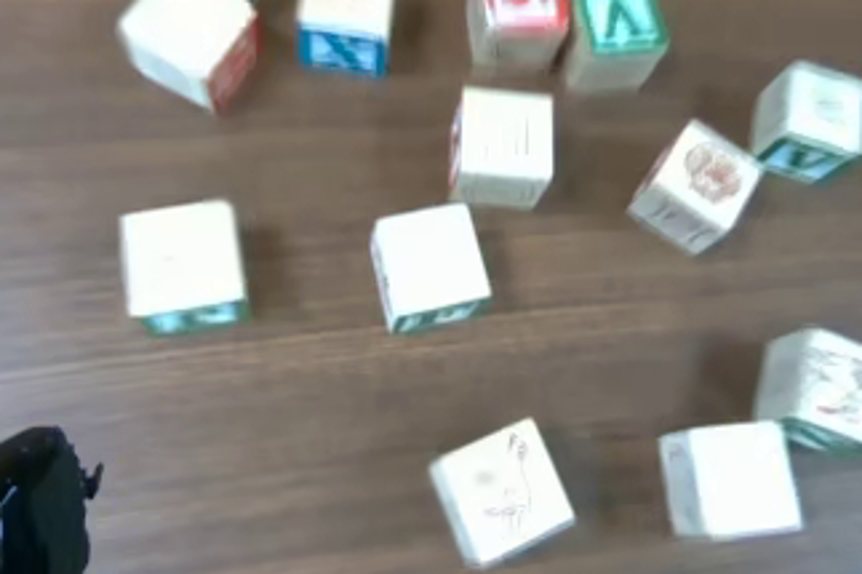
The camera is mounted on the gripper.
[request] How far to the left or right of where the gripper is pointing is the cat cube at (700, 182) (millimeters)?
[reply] Approximately 65mm right.
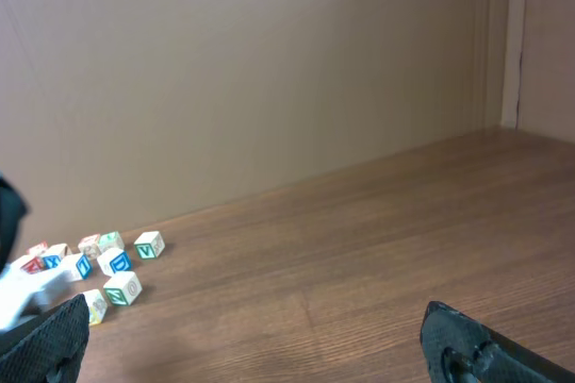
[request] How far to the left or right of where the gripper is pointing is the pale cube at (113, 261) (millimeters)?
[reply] Approximately 204mm left.
